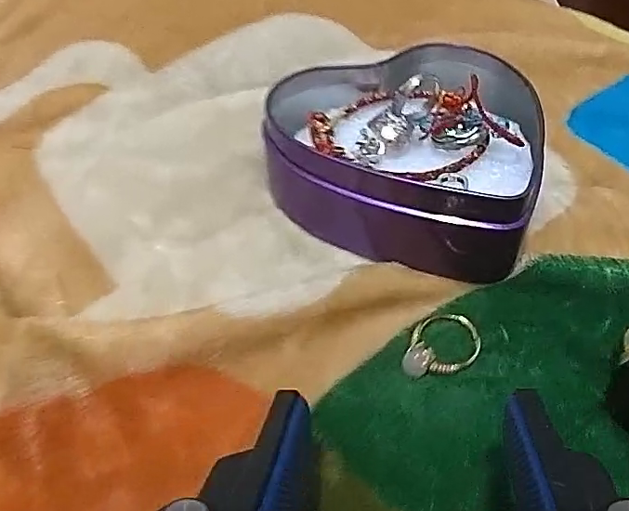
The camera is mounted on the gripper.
Estimate the distance that separates pixel 212,277 and pixel 556,452. [centimeters] Number only.
12
How far would I have to move to get from pixel 242,347 to pixel 339,73 in a straight line in centimeters? Number only.
11
Tell me if pixel 339,73 is nearer to the camera than 10 centimetres.
no
